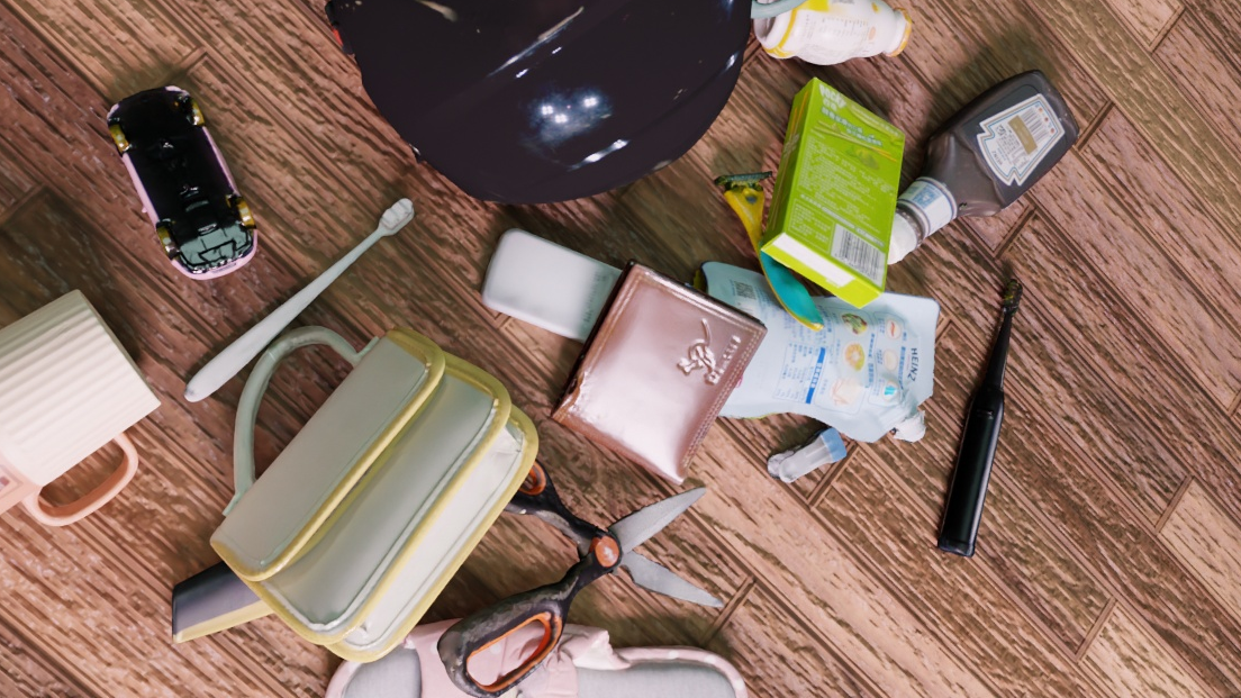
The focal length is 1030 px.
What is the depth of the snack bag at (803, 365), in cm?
72.3
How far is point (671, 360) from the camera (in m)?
0.647
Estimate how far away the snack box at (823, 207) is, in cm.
71.9
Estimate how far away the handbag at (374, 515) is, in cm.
57.2
